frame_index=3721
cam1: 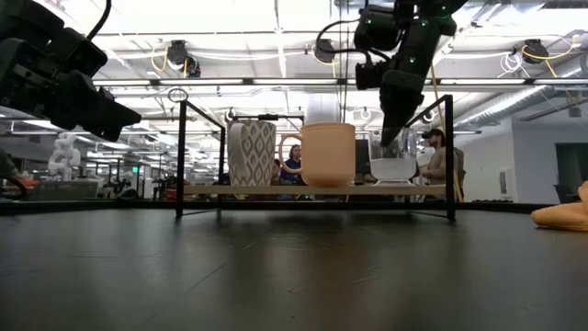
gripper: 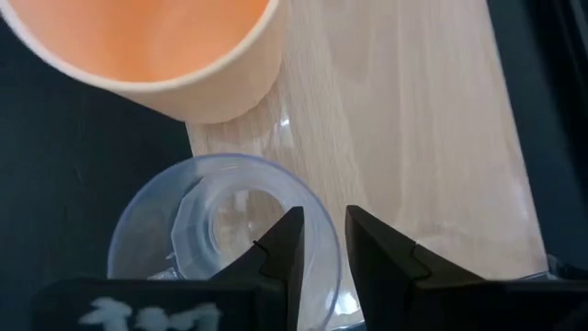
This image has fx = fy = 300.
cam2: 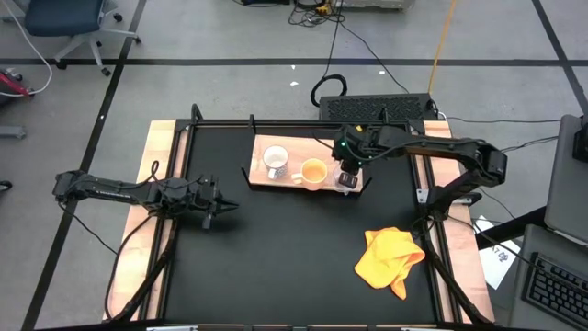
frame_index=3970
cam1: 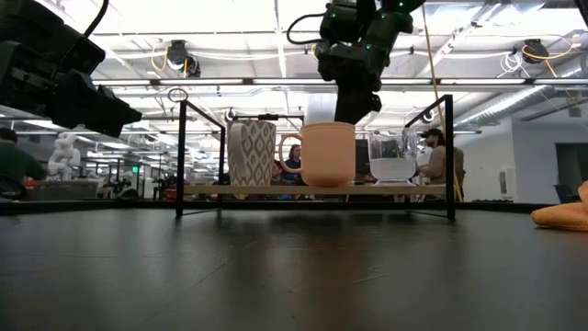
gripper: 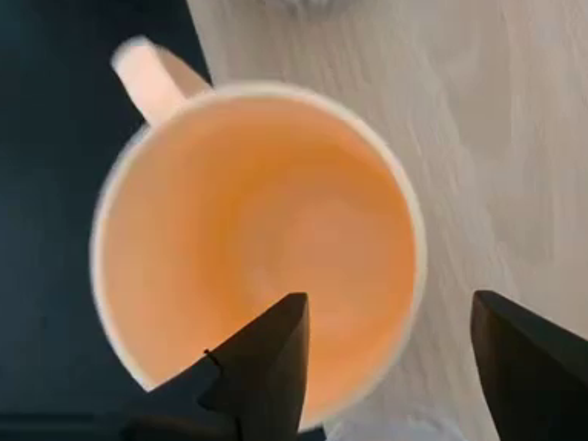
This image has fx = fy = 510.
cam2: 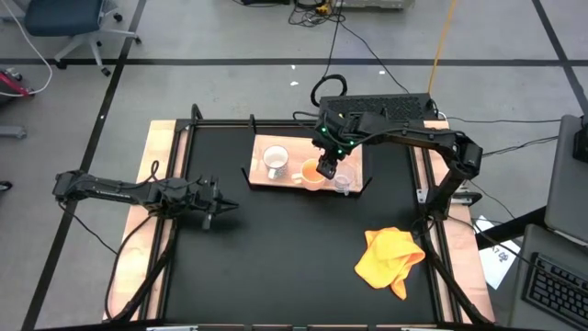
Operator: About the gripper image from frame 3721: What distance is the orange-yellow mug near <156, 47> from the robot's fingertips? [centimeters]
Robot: The orange-yellow mug near <156, 47> lies roughly 13.5 centimeters from the fingertips.
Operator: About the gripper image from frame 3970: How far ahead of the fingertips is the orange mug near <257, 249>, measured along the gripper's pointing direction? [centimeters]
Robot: The fingertips would draw level with the orange mug near <257, 249> after a forward move of 7.4 centimeters.
